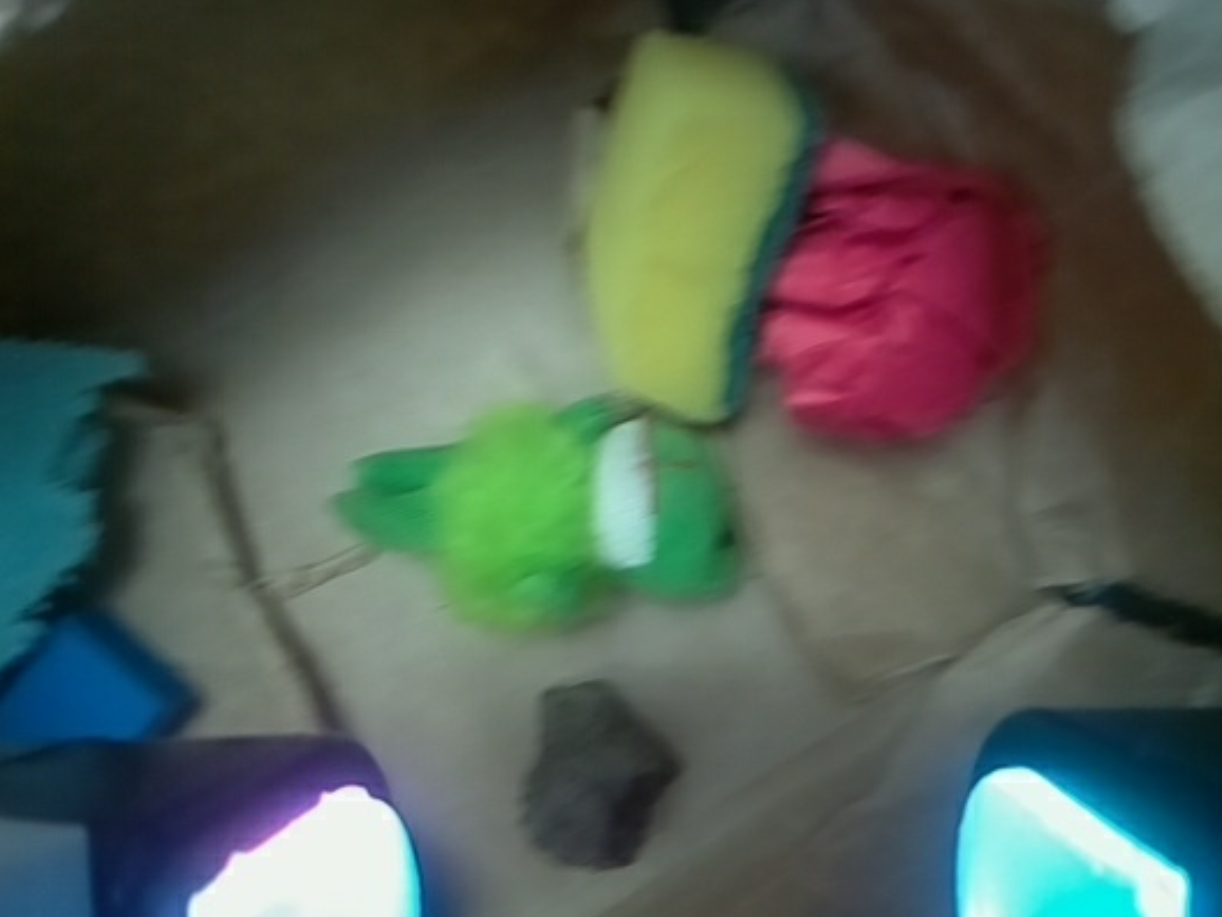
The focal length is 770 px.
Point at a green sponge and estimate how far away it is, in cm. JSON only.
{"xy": [686, 216], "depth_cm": 12.7}
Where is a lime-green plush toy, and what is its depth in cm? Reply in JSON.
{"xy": [547, 519], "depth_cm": 14.4}
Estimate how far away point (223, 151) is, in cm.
15.2
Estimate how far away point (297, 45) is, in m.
0.14
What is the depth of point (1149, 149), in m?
0.07
